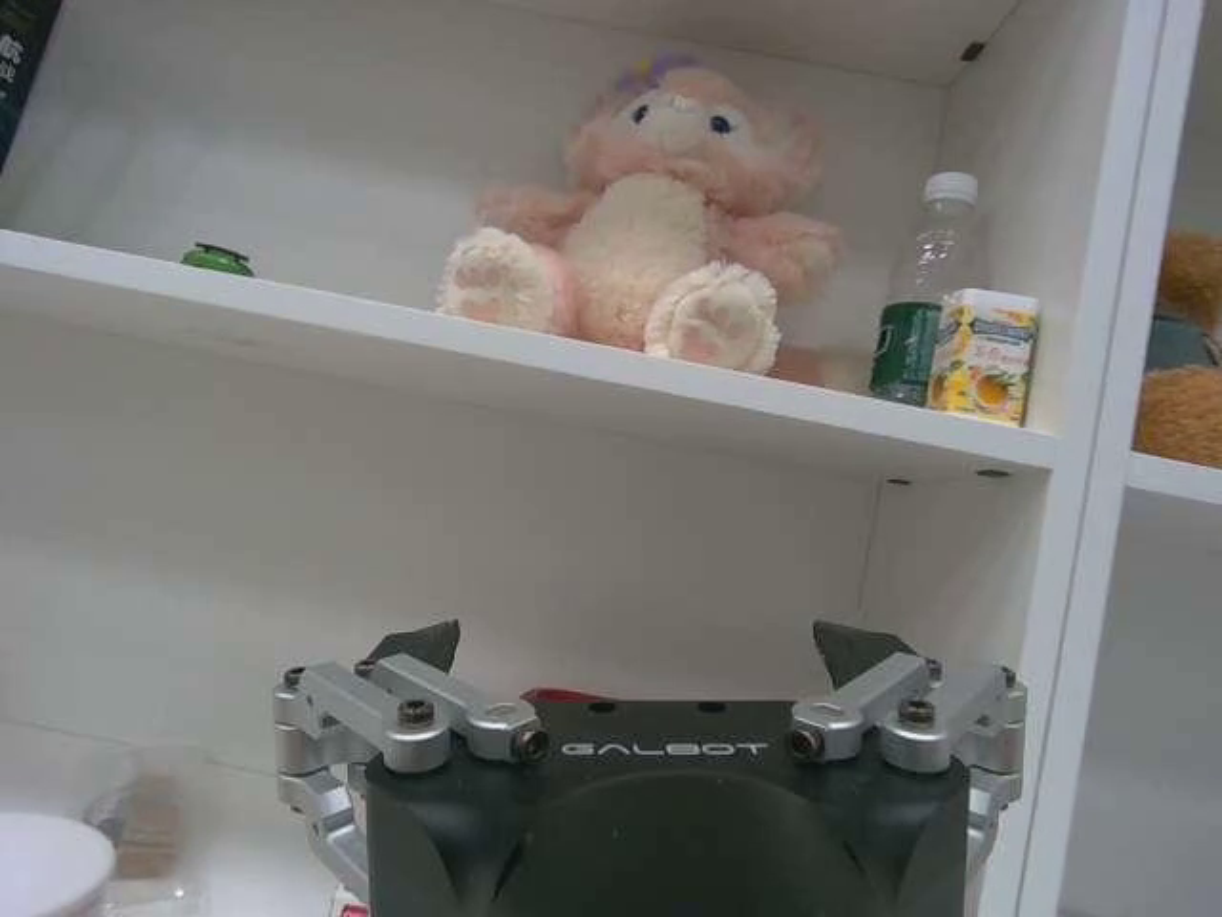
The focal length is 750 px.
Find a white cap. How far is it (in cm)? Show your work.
Position in the image: (948, 186)
Endpoints: (925, 188), (976, 188)
Size in the image = 976 - 925 = 51 px
Actual size ~ 3.2 cm
Distance = focal length * actual size / size in the image = 750 * 3.2 / 51 = 47.1 cm
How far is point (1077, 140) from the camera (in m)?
0.412
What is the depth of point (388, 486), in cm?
61.1
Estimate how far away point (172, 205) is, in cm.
62.7
